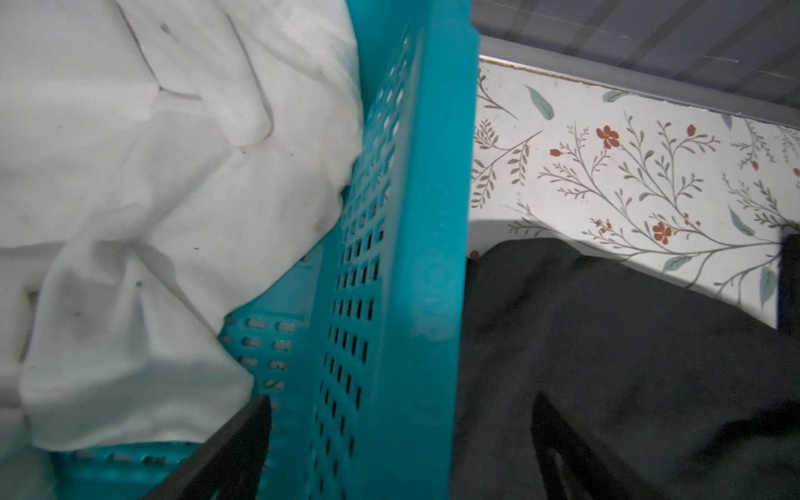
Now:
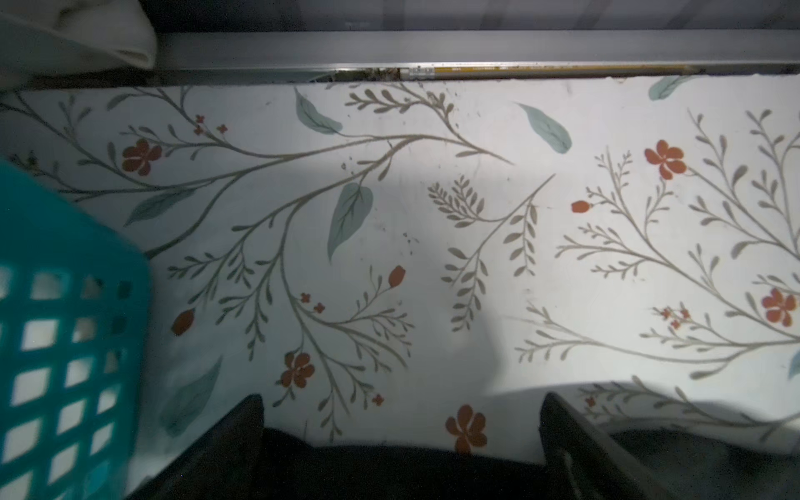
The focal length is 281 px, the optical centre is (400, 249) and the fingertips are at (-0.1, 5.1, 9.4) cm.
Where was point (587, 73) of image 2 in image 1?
[568, 78]
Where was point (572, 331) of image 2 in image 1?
[542, 222]
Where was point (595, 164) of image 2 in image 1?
[567, 130]
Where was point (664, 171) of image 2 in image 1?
[606, 143]
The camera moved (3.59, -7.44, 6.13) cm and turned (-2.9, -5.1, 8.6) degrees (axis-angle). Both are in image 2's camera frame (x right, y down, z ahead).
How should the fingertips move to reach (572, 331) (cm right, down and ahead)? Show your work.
Match in image 1: (542, 222)
Lens distortion: small
With the camera's turn undone = (542, 222) rotated by (2.9, 5.1, -8.6) degrees = (569, 182)
Parallax in y = 182 - 331 = -149 px
Pixels from centre = 182 - 249 = -67 px
Depth = (focal length × move down - pixels from centre × move ahead) / parallax = (281 × (-7.44) - (-67) × 6.13) / (-149) = (-2090.64 - (-410.71)) / (-149) = -1679.93 / (-149) = 11.3 cm
Right of the camera ≈ 7.0 cm
Down from the camera ≈ 3.1 cm
Offset = (right, down, depth) - fingertips = (7.0, 3.1, 11.3) - (-0.1, 5.1, 9.4) = (7.1, -2.0, 1.9) cm
Between the fingers? no
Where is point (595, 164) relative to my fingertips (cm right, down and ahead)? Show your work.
Match in image 1: (567, 130)
Lens distortion: small
With the camera's turn undone = (567, 130) rotated by (2.9, 5.1, -8.6) degrees = (585, 77)
Parallax in y = 77 - 164 = -87 px
Pixels from centre = 77 - 249 = -172 px
Depth = (focal length × move down - pixels from centre × move ahead) / parallax = (281 × (-7.44) - (-172) × 6.13) / (-87) = (-2090.64 - (-1054.36)) / (-87) = -1036.28 / (-87) = 11.9 cm
Right of the camera ≈ 8.3 cm
Down from the camera ≈ -3.4 cm
Offset = (right, down, depth) - fingertips = (8.3, -3.4, 11.9) - (-0.1, 5.1, 9.4) = (8.4, -8.5, 2.5) cm
Between the fingers? no
